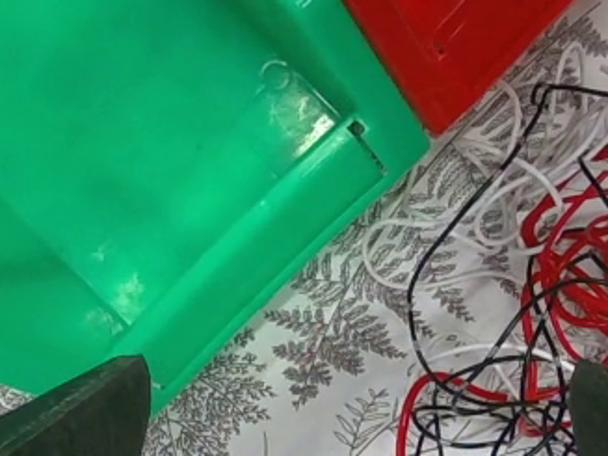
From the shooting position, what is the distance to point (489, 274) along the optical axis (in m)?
0.236

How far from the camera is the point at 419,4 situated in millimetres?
236

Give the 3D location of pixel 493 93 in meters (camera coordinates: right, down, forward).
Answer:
(0.062, -0.043, 0.237)

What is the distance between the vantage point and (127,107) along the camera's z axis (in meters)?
0.244

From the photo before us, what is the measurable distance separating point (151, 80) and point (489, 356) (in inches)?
5.58

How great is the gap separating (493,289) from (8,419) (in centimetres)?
16.8

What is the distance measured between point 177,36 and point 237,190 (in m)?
0.052

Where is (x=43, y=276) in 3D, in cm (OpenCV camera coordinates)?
(-7.8, 1.5, 22.7)

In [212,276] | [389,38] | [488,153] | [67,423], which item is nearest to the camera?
[67,423]

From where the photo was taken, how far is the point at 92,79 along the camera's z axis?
24.4 centimetres

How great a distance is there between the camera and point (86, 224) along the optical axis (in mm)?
245

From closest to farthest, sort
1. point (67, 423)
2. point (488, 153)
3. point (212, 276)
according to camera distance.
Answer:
point (67, 423) → point (212, 276) → point (488, 153)

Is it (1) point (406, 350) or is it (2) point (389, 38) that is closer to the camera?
(2) point (389, 38)

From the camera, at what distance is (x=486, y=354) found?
237 mm

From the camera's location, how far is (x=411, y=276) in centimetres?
23.9

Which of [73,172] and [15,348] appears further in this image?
[73,172]

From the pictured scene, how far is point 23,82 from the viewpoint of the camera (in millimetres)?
246

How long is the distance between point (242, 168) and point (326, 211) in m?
0.048

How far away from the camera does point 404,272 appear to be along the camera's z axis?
24.0 centimetres

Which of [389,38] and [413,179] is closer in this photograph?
[389,38]

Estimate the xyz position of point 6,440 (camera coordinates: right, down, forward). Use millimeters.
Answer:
(-40, 28, 98)

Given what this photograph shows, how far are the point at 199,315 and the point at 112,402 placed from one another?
0.240 ft
